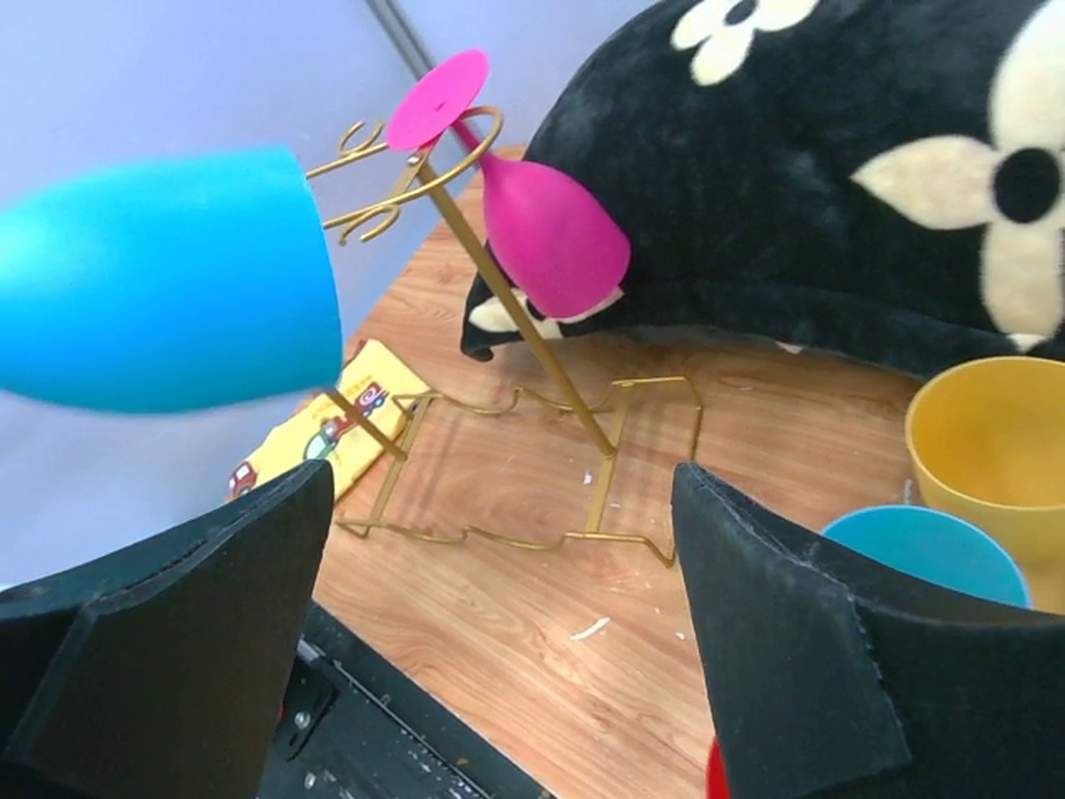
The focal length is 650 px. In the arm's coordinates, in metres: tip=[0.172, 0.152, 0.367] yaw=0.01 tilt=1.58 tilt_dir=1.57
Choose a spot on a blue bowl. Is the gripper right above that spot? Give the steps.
Blue bowl: at (922, 541)
Where the gripper would land: (789, 771)
Error right in the picture: about 0.103 m
Error up in the picture: about 0.061 m
Picture right, in the arm's axes = (cos(yaw), sin(yaw)) = (cos(0.01), sin(0.01)) = (1.000, 0.010)
Picture up, in the arm's axes = (-sin(yaw), cos(yaw)) = (-0.010, 1.000)
Move = error right * picture right + error up * picture up = 0.103 * (1.000, 0.010) + 0.061 * (-0.010, 1.000) = (0.102, 0.062) m
New position = tip + move = (0.172, 0.152) + (0.102, 0.062) = (0.274, 0.214) m
Distance to move = sqrt(0.102^2 + 0.062^2) = 0.119 m
Lined up (within 0.02 m)? 0.119 >= 0.02, so no
